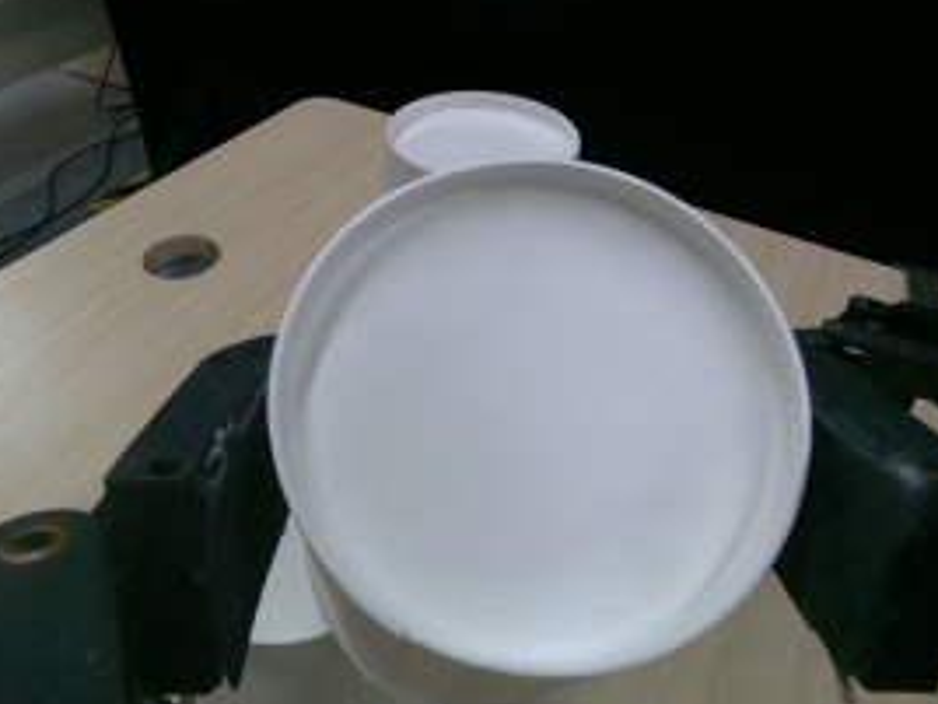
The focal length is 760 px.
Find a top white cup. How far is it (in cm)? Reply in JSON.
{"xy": [456, 131], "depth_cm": 22.1}
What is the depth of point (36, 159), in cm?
188.5
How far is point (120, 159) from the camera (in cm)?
191.6
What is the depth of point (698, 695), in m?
0.294
